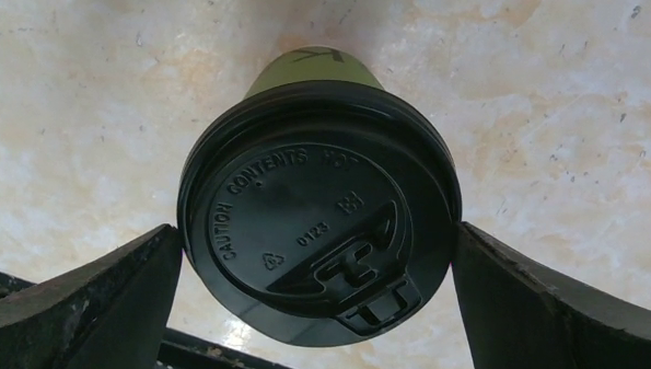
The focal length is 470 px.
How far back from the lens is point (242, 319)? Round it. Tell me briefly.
Roughly 15 cm.
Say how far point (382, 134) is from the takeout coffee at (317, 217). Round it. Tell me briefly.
I get 3 cm.
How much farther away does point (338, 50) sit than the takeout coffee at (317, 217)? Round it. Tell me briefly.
by 10 cm
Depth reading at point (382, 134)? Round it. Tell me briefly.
Roughly 13 cm.
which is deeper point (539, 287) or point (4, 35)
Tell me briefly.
Point (4, 35), it's more distant.
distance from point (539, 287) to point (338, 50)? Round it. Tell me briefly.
About 17 cm apart.
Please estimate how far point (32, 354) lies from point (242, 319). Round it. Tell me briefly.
Close to 8 cm.
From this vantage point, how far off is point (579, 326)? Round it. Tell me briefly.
The depth is 8 cm.
